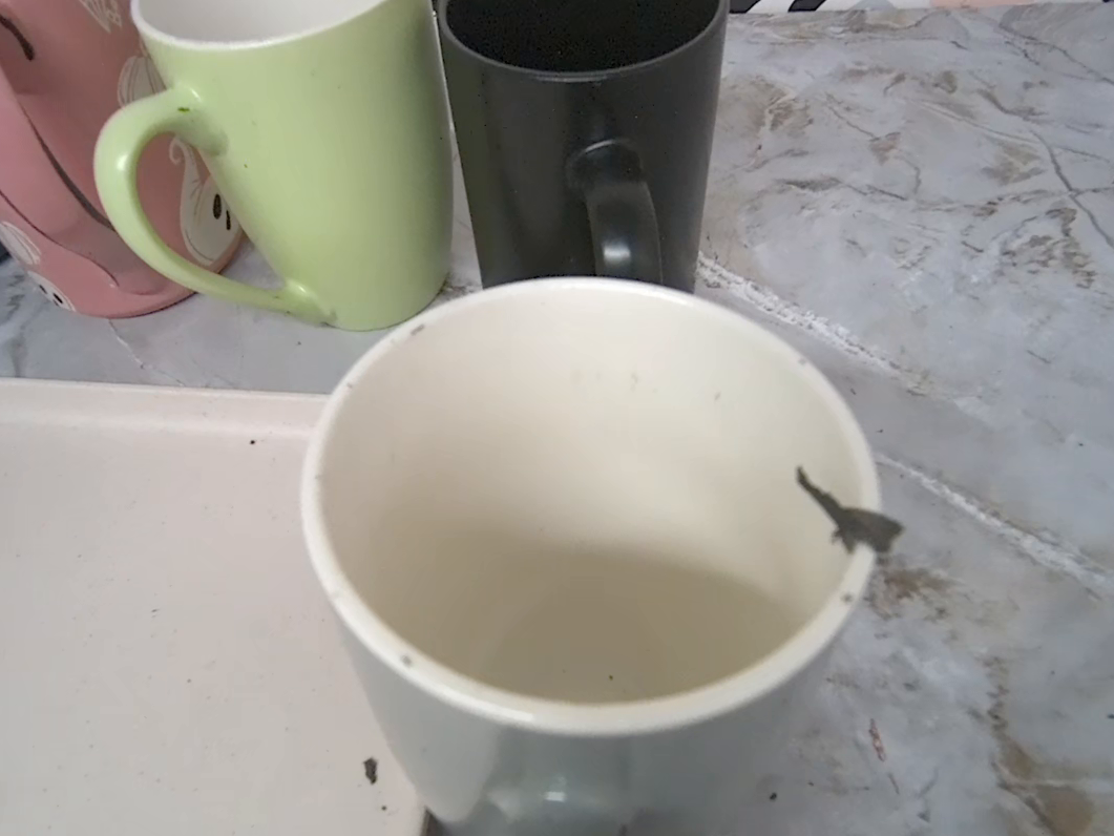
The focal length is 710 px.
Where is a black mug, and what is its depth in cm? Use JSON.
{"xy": [581, 20], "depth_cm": 22.6}
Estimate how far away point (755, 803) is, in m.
0.17
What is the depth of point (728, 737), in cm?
7.9
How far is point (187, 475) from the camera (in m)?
0.23
